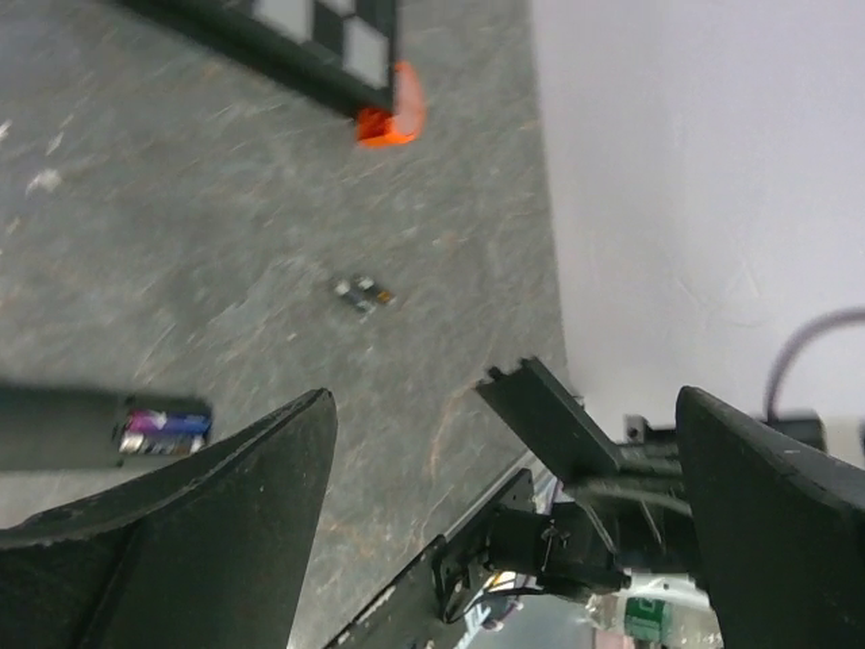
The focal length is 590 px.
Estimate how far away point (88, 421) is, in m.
0.28
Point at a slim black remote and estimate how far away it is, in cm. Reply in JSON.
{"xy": [25, 426], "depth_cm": 25.8}
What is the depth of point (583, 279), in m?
0.82
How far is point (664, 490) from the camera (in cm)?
23.4
